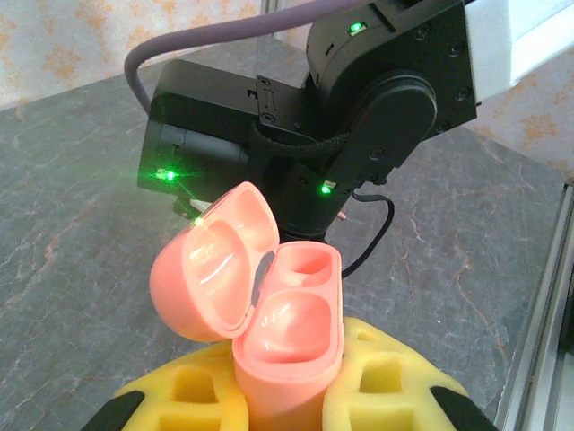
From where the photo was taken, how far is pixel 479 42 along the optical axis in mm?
140

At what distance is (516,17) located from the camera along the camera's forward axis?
13.6 cm

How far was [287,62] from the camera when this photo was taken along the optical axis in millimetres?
747

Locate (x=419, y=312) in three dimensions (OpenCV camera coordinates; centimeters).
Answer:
(14.5, 10.3, 37.3)

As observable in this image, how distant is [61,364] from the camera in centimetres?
29.0

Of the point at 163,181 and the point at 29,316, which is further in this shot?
the point at 29,316

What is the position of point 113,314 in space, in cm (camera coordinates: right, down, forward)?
(-15.7, 9.1, 32.4)

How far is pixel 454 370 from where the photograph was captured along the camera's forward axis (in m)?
0.336

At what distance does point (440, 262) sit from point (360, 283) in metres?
0.113

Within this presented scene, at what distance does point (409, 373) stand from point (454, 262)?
0.409 m

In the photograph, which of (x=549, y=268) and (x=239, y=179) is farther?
(x=549, y=268)

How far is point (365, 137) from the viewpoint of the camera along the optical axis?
15.5 cm

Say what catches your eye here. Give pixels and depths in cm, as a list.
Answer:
- open pink case (291,332): 7.5 cm
- open charging case (291,314): 7.9 cm

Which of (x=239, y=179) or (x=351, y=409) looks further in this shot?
(x=239, y=179)

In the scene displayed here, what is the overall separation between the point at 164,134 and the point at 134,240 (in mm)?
248

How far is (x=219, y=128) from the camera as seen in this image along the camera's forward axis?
0.173 m

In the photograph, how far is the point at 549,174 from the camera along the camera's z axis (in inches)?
23.48

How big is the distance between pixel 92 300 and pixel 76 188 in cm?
16.2
